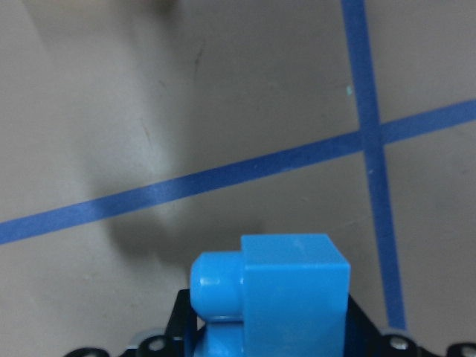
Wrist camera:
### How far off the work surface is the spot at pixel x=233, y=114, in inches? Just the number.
0.0

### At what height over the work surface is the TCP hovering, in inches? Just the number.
0.6

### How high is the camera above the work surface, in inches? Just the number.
6.2

